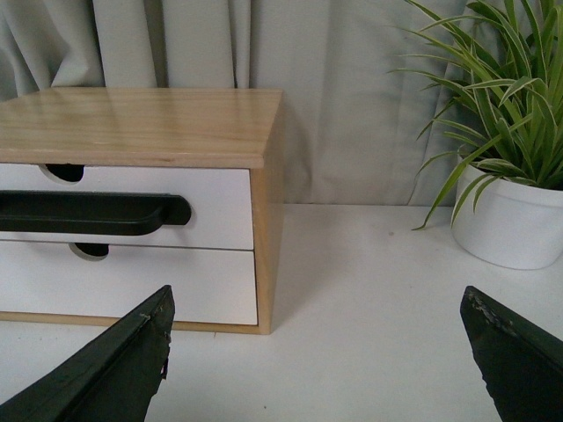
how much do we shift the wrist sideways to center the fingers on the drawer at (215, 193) 2.5 inches to the left
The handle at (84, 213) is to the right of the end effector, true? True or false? False
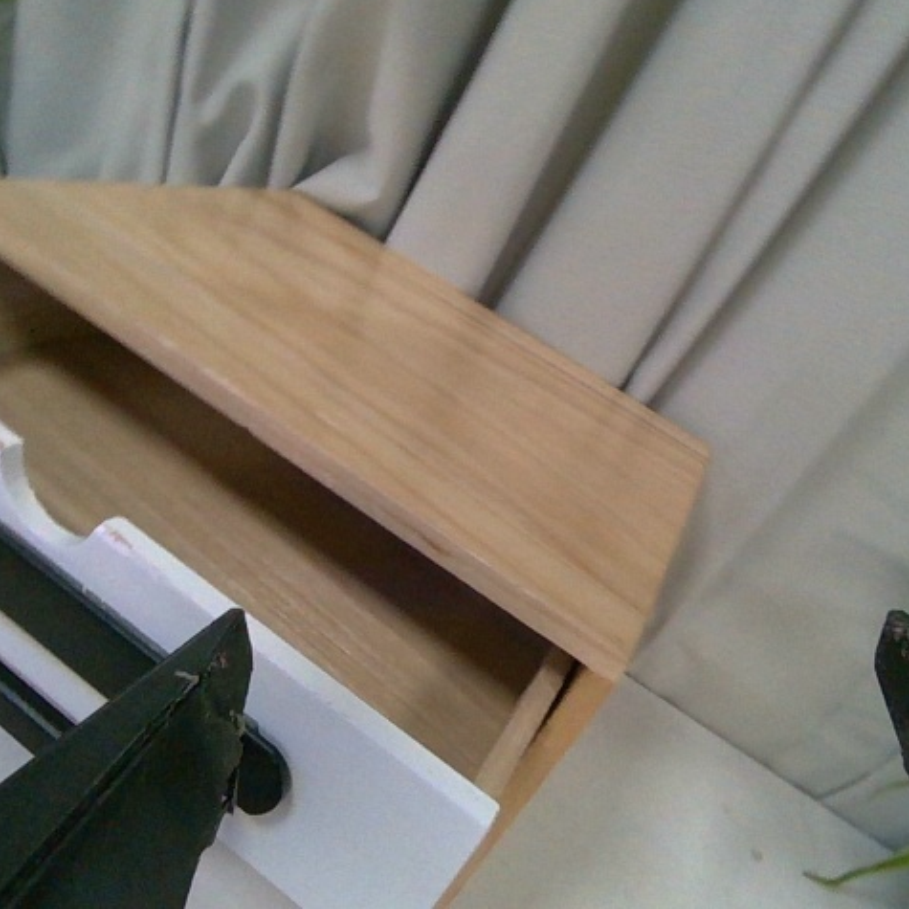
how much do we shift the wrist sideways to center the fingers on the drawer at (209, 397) 4.6 inches to the left
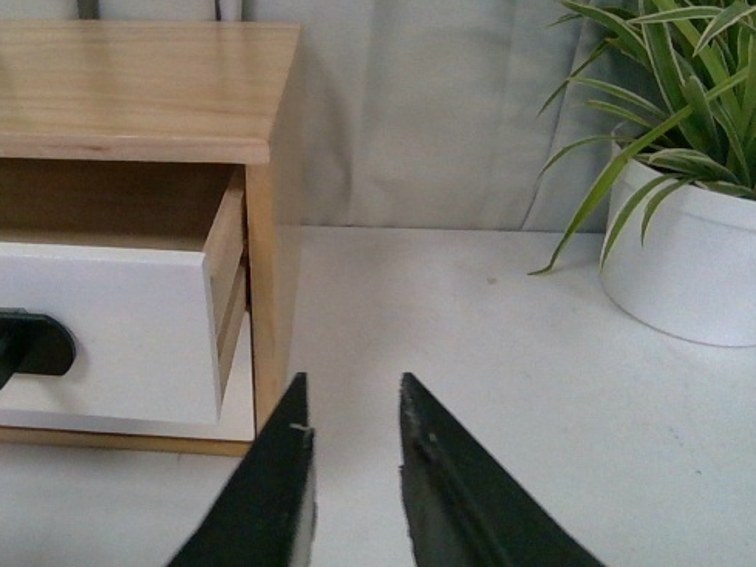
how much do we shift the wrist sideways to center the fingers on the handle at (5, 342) 4.4 inches to the left
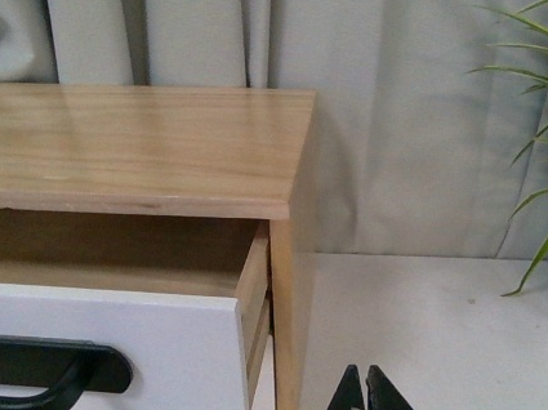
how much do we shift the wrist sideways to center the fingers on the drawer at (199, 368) 2.3 inches to the left
